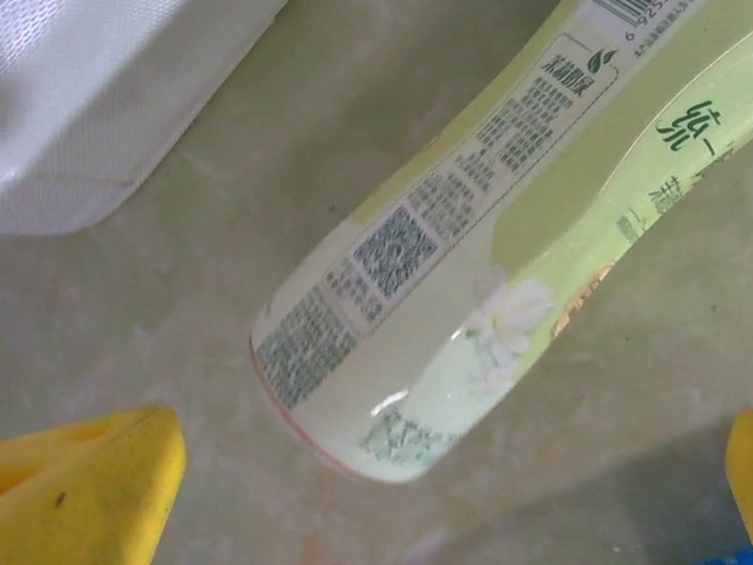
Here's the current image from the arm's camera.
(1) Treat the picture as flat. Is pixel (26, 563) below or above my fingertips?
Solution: Below
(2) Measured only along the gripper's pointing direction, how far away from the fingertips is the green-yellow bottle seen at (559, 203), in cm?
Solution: 3.9 centimeters
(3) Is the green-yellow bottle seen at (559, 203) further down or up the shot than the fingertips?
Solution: Up
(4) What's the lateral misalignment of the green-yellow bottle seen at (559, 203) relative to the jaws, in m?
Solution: Right 0.023 meters
